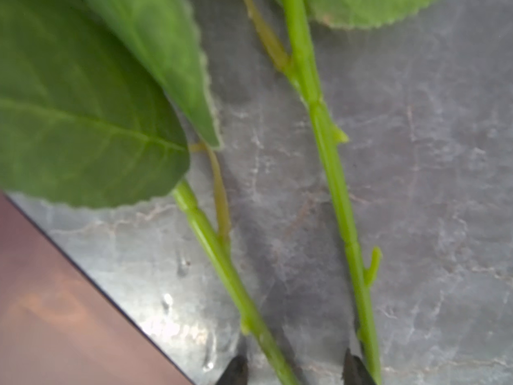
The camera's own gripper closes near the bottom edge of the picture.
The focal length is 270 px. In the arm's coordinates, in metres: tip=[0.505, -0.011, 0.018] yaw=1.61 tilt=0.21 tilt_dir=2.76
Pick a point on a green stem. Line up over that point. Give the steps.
Green stem: pixel (253, 324)
Where the gripper would land: (290, 368)
Error right in the image ≈ -0.012 m
Error up in the image ≈ 0.017 m
Image right, in the arm's axes = (cos(yaw), sin(yaw)) = (cos(1.61), sin(1.61)) = (-0.039, 0.999)
Image up, in the arm's axes = (-sin(yaw), cos(yaw)) = (-0.999, -0.039)
Move = error right × image right + error up × image up = -0.012 × (-0.039, 0.999) + 0.017 × (-0.999, -0.039) = (-0.017, -0.013) m
Goal = tip + move = (0.505, -0.011) + (-0.017, -0.013) = (0.488, -0.024) m
Length of the move = √((-0.017)² + (-0.013)²) = 0.021 m
Lined up already (within 0.02 m)? 0.021 ≥ 0.02, so no
